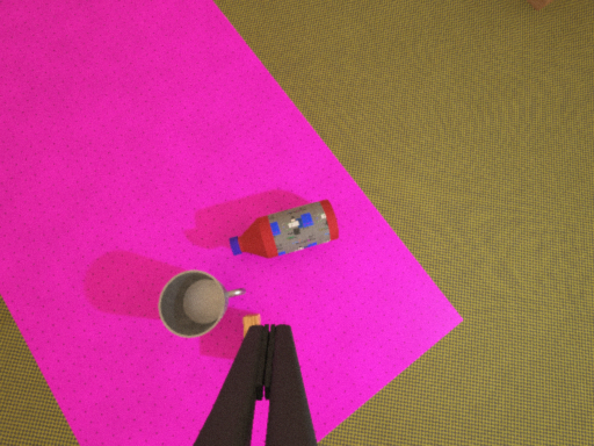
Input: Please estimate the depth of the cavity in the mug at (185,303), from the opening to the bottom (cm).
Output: 7
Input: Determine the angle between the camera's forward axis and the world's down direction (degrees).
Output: 12
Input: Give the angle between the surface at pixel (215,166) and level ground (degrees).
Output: 0
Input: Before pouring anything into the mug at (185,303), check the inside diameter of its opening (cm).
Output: 9
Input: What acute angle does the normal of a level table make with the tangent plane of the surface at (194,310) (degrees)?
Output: 89
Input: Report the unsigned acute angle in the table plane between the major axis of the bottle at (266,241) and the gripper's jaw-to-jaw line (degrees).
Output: 15
